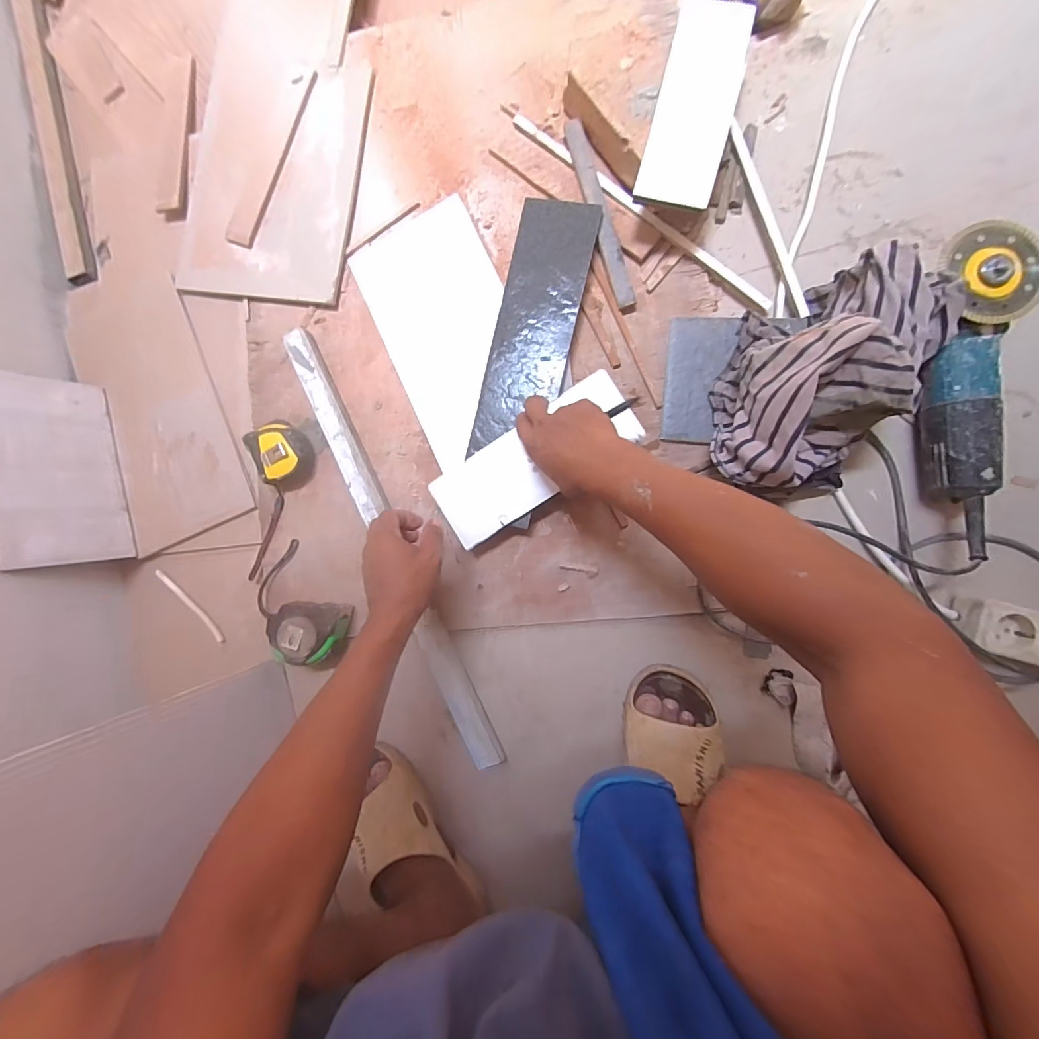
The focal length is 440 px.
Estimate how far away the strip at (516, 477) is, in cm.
52.4
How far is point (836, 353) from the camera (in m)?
0.385
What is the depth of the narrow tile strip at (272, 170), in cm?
58.5
